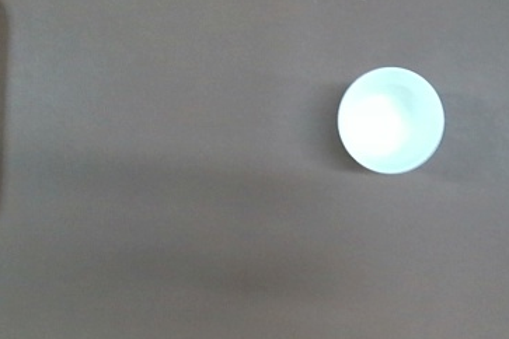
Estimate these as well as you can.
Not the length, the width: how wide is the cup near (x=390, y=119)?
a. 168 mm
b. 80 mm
b
